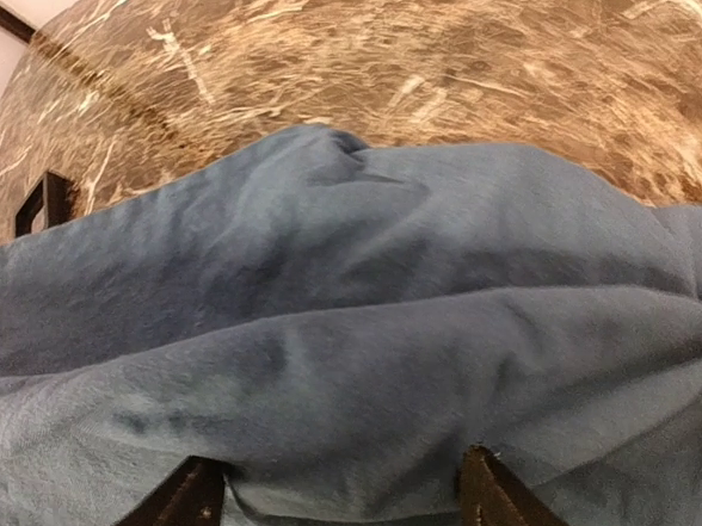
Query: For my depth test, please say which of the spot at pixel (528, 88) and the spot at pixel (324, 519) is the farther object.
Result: The spot at pixel (528, 88)
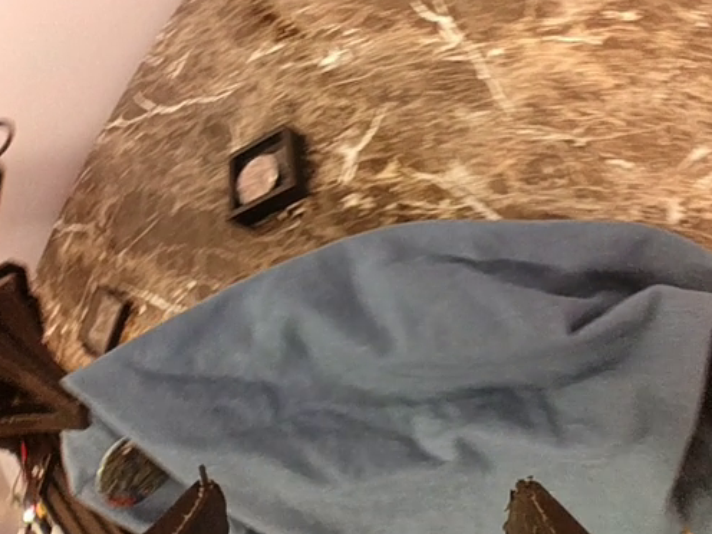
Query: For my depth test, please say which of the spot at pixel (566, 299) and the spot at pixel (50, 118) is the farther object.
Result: The spot at pixel (50, 118)
